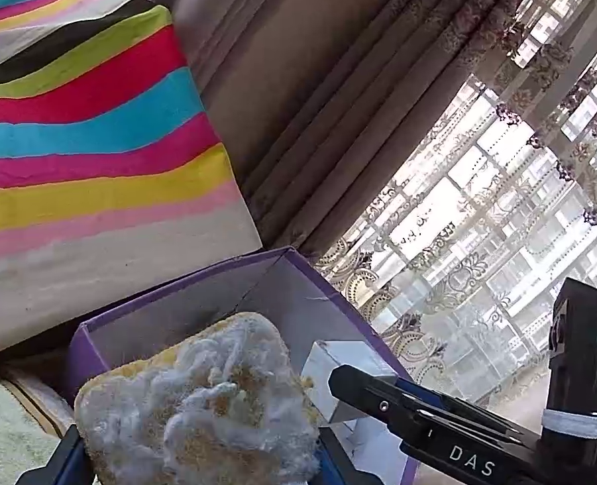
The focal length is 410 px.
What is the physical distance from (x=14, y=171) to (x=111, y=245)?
0.107m

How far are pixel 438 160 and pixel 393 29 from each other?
37.7 centimetres

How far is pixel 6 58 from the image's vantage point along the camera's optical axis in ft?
1.262

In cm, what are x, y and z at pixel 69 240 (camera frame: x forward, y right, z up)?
(25.0, -15.5, 0.6)

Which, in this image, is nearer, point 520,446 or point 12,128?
point 520,446

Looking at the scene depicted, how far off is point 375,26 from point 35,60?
2.675 ft

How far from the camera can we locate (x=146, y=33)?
1.460 feet

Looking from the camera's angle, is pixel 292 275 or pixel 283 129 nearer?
pixel 292 275

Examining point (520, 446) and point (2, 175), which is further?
point (2, 175)

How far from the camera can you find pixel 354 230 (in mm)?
1197

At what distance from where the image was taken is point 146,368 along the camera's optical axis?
3.85 inches

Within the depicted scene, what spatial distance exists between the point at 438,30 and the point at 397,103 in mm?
228

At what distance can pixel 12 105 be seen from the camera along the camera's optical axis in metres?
0.342

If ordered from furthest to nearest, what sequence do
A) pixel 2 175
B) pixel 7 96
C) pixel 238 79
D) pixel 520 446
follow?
pixel 238 79 > pixel 7 96 > pixel 2 175 > pixel 520 446

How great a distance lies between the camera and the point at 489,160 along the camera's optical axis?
1.017m

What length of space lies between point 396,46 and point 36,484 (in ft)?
3.474

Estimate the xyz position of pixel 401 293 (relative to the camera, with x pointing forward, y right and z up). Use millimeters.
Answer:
(1134, 295, -134)

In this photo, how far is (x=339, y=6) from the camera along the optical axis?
0.840m

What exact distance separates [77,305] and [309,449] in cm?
17.8

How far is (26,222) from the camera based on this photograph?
0.765 ft

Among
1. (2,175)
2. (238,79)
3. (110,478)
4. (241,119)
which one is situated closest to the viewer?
(110,478)

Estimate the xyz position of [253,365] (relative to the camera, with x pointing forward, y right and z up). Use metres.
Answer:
(0.101, -0.011, -0.031)

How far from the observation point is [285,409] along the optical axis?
0.099 metres
